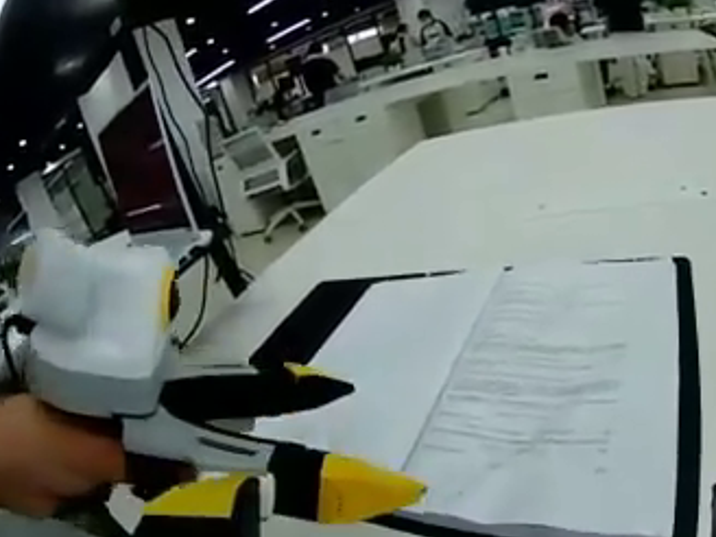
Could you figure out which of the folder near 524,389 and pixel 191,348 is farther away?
pixel 191,348
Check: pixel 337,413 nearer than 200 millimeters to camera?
No
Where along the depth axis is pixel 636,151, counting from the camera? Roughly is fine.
It's roughly 66 centimeters from the lens.
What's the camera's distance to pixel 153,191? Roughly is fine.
Its depth is about 69 centimeters.
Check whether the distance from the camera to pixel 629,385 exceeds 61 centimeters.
No
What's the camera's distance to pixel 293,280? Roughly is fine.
Around 74 centimeters.
